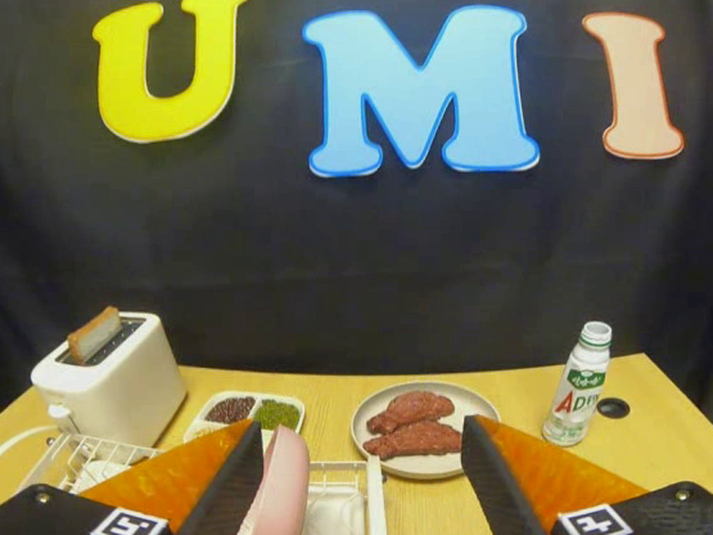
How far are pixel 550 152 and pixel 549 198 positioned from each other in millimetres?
83

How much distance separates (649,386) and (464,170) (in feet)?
1.714

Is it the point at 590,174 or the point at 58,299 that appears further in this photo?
the point at 58,299

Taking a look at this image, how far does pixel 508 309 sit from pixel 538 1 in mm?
589

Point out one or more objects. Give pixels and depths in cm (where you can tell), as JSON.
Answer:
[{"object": "white toaster", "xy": [113, 382], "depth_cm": 42.5}, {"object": "pink plate", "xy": [272, 521]}, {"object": "table", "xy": [693, 446], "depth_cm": 38.8}, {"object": "plastic bottle", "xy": [577, 383], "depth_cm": 42.5}]

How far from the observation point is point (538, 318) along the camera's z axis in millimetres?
659

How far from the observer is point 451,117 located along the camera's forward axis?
57.1cm

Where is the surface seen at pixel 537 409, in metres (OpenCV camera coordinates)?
(0.271, 0.248, 0.561)

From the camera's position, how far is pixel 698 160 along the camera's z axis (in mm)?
543

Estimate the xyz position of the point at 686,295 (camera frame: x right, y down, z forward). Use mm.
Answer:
(634, 66, 628)

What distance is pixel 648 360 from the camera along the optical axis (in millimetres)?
637

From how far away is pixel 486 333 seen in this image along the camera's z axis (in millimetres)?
676

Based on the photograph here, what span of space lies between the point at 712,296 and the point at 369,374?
71.8 centimetres

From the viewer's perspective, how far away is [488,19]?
1.687 feet

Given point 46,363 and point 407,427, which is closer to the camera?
point 46,363

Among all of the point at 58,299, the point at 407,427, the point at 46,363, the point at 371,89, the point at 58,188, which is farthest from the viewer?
the point at 58,299

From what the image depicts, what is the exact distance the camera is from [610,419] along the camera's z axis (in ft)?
1.642

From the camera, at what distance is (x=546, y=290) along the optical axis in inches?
25.33
